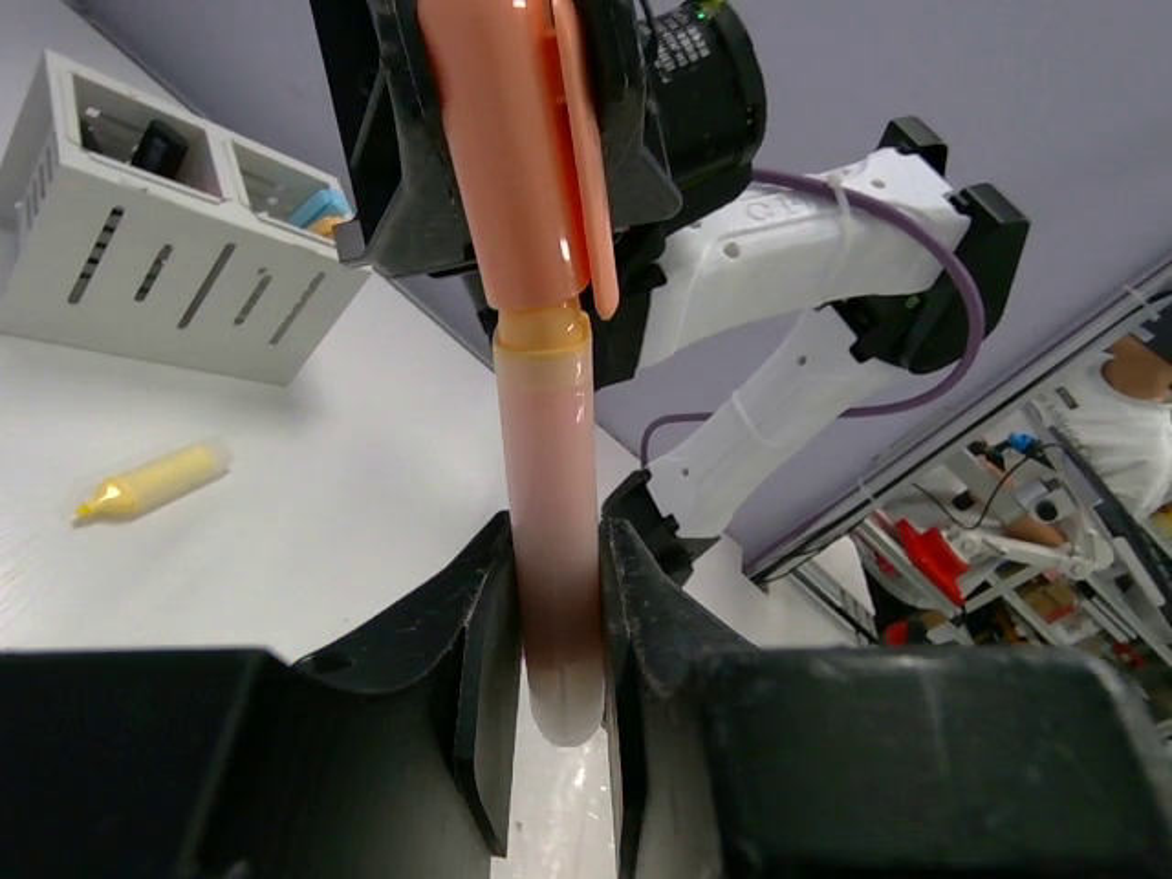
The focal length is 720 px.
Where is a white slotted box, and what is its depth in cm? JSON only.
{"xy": [185, 270], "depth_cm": 43.5}
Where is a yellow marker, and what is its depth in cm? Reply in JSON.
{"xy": [149, 486], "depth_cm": 40.8}
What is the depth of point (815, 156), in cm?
71.5
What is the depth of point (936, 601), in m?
1.446
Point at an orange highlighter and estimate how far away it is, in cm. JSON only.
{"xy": [506, 55], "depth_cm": 8.5}
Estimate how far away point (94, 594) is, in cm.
36.4
